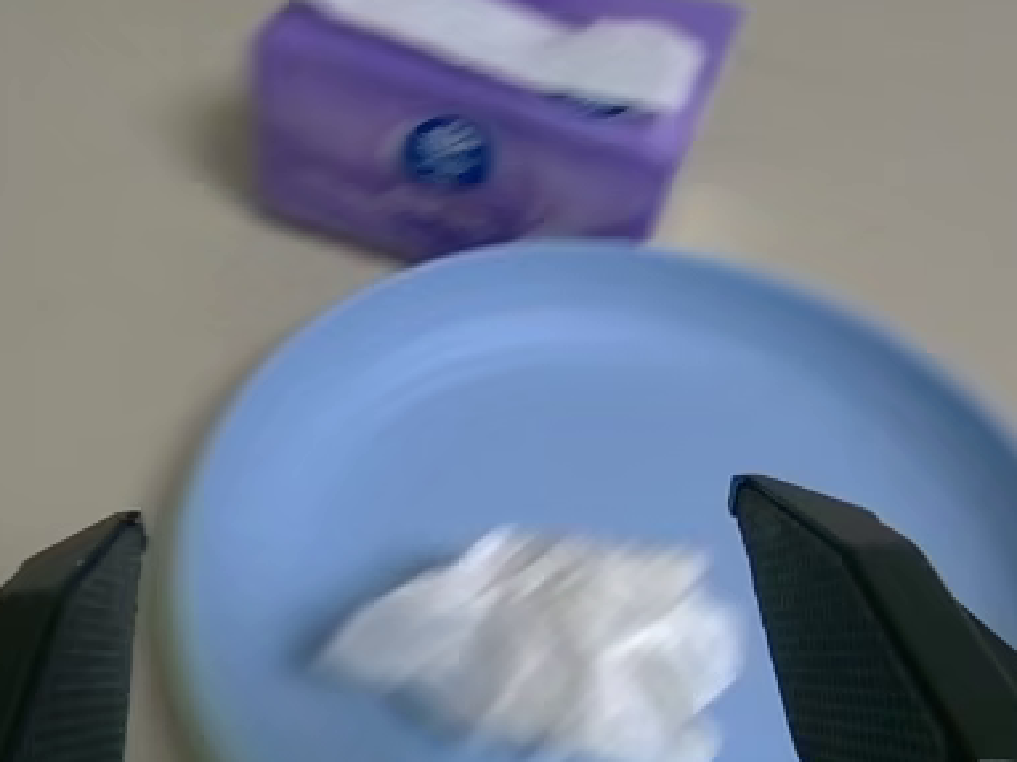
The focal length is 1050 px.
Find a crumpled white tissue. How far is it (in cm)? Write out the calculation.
Pixel: (561, 646)
Endpoints: (366, 603), (733, 679)
Span in the image = √((733 - 366)² + (679 - 603)²) = 375 px
Real span ≈ 8.0 cm
Depth = focal length × real span / span in the image = 1050 × 8.0 / 375 = 22.4 cm
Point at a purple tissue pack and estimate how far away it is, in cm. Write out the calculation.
Pixel: (492, 94)
Endpoints: (252, 46), (680, 160)
Span in the image = √((680 - 252)² + (160 - 46)²) = 443 px
Real span ≈ 12.1 cm
Depth = focal length × real span / span in the image = 1050 × 12.1 / 443 = 28.7 cm
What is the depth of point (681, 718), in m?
0.218
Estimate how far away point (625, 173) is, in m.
0.272
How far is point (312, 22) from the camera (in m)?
0.285
